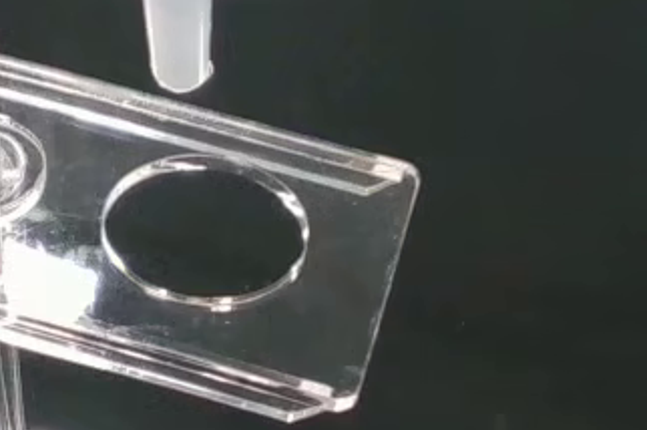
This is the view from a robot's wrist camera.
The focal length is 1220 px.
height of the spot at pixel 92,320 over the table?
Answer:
18.0 cm
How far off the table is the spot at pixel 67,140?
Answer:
18.2 cm
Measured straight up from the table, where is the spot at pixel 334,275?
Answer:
18.1 cm
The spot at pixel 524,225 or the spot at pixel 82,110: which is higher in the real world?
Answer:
the spot at pixel 82,110
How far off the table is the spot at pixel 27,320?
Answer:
17.8 cm
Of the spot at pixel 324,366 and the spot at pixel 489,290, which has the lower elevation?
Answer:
the spot at pixel 489,290
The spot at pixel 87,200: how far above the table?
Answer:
18.1 cm
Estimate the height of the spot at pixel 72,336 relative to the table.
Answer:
17.8 cm
